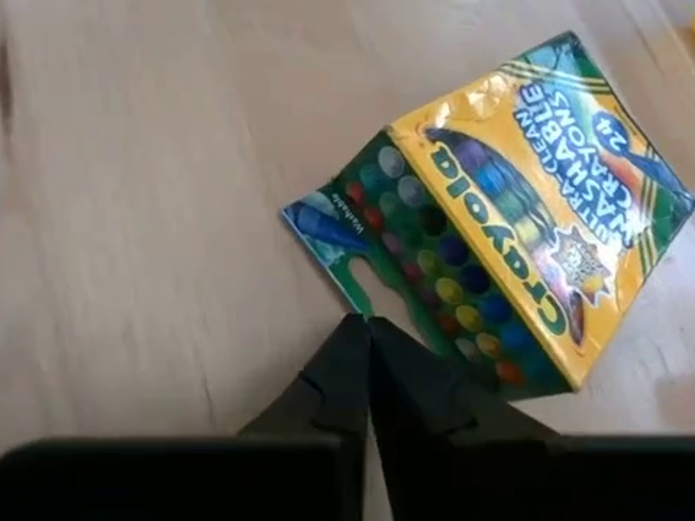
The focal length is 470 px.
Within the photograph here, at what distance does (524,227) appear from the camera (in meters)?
0.10

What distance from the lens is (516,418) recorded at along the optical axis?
2.52 inches

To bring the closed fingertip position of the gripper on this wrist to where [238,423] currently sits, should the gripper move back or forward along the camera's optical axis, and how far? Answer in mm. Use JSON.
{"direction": "back", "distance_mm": 25}

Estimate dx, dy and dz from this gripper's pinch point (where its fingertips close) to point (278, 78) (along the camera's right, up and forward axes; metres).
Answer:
(-0.022, 0.062, 0.004)

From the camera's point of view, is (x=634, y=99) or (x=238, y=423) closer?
(x=238, y=423)

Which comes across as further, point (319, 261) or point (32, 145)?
point (319, 261)

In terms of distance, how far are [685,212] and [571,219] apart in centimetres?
4.5

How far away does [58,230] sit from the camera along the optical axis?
0.08 m

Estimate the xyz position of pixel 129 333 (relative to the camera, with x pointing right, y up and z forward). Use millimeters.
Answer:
(-38, -13, 81)

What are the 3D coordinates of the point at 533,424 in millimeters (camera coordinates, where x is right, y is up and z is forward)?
(25, -22, 63)

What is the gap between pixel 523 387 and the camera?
0.10m

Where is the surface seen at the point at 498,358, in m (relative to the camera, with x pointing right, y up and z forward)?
(0.032, -0.020, 0.100)

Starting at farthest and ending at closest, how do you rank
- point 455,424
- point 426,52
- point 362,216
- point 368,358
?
point 426,52 > point 362,216 > point 368,358 > point 455,424

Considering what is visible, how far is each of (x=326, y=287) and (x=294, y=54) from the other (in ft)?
0.20

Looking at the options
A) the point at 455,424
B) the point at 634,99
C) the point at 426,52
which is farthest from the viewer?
the point at 634,99

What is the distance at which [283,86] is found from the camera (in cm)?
11.3

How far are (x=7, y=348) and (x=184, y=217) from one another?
0.121ft

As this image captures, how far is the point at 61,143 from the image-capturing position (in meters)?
0.08

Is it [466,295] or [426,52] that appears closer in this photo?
[466,295]

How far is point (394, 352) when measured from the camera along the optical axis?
8.5cm

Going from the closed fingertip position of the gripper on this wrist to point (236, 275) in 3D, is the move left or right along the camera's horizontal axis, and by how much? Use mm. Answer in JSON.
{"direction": "left", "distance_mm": 28}

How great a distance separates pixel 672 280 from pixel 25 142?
19.9cm

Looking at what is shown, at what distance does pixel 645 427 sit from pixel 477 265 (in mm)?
89

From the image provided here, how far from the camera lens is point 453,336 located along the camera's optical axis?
106 mm

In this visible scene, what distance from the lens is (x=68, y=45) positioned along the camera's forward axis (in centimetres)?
9.0

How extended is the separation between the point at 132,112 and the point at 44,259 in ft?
0.11

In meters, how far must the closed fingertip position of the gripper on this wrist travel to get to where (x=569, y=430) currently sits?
0.06
